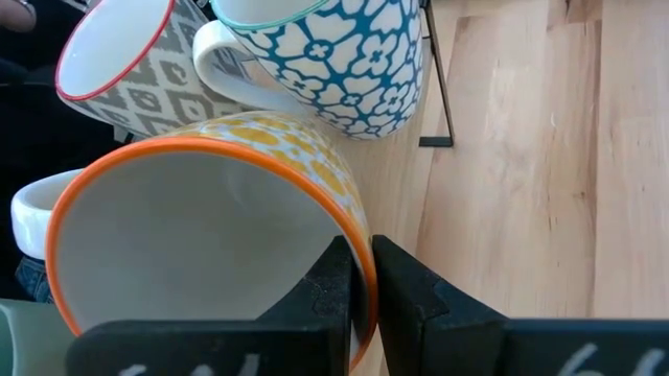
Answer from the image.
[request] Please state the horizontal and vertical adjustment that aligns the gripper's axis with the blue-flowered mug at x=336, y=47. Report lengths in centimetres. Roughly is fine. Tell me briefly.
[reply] It needs 1 centimeter to the left and 6 centimeters up.
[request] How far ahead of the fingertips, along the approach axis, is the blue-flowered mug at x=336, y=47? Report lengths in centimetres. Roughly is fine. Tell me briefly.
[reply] Approximately 5 centimeters.
